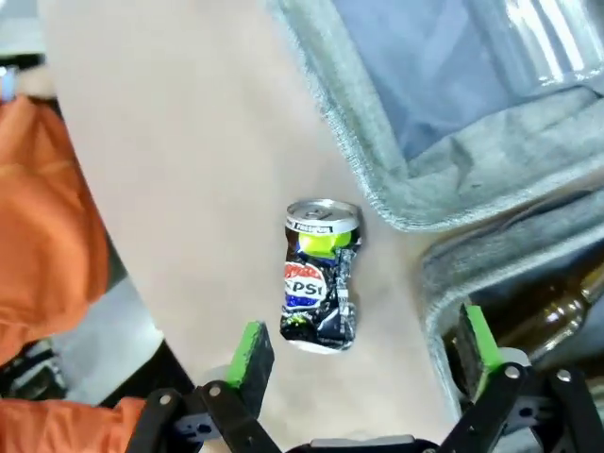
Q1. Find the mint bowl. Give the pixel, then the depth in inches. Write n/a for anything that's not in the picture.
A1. n/a

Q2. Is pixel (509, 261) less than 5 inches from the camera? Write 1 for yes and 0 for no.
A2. 0

